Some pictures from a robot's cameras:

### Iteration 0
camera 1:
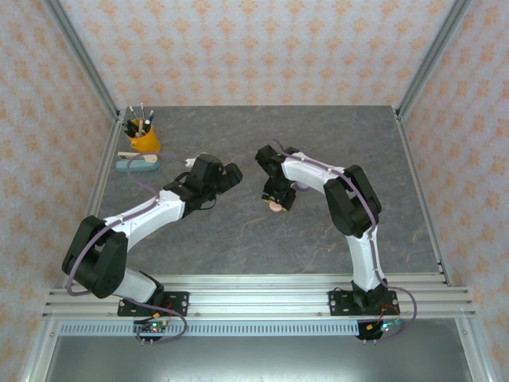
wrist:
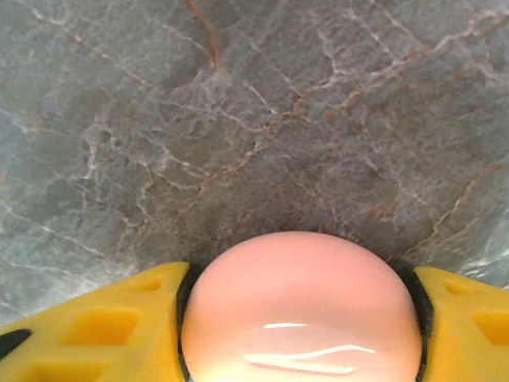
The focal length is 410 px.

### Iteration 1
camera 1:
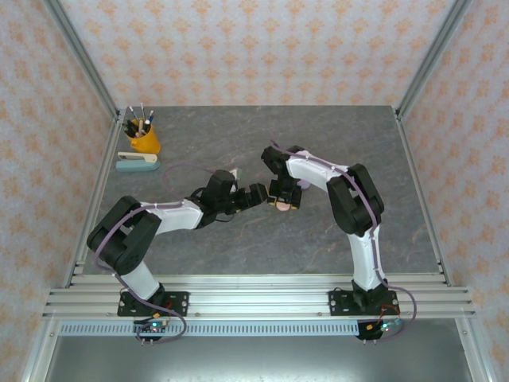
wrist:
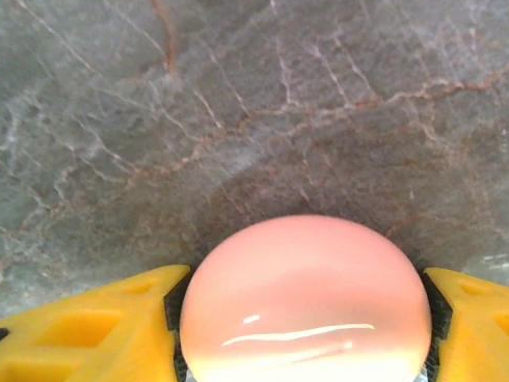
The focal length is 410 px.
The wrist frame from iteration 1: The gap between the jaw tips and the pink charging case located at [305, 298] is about 2.5 centimeters.
